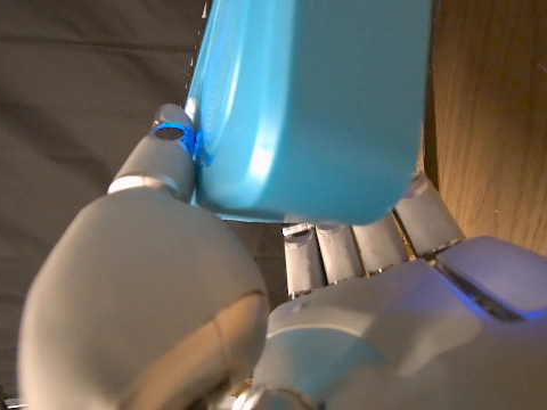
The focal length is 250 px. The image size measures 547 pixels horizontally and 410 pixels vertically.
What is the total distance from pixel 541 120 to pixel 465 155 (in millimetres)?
53

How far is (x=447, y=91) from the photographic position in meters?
0.204

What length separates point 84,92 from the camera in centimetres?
49.7

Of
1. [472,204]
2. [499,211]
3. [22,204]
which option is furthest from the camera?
[22,204]

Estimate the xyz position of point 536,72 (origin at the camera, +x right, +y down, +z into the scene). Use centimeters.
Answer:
(15.4, -7.1, 13.9)

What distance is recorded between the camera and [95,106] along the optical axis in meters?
0.504

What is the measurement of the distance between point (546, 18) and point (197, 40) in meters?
0.485

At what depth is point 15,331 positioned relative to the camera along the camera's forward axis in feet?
2.069

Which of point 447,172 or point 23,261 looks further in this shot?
point 23,261

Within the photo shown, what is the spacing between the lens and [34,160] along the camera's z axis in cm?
52.3

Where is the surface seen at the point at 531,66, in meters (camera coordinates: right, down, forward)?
(0.154, -0.076, 0.142)

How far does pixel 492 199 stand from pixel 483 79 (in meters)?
0.079

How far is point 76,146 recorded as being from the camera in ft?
1.713

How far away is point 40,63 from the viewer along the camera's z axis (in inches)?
18.83

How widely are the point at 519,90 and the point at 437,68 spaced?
0.079 metres

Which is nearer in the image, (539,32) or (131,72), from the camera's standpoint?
(539,32)

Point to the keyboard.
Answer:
(304, 103)

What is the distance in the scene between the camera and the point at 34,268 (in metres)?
0.588
